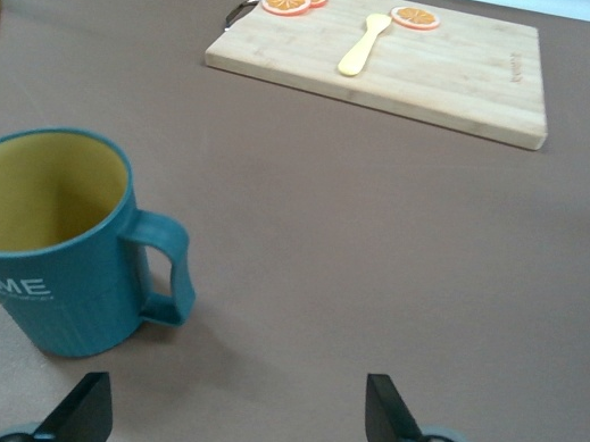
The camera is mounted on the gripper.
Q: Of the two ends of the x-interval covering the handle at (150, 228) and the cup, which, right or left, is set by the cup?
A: Left.
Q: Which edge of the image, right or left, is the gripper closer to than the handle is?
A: Right.
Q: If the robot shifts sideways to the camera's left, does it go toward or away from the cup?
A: Toward.
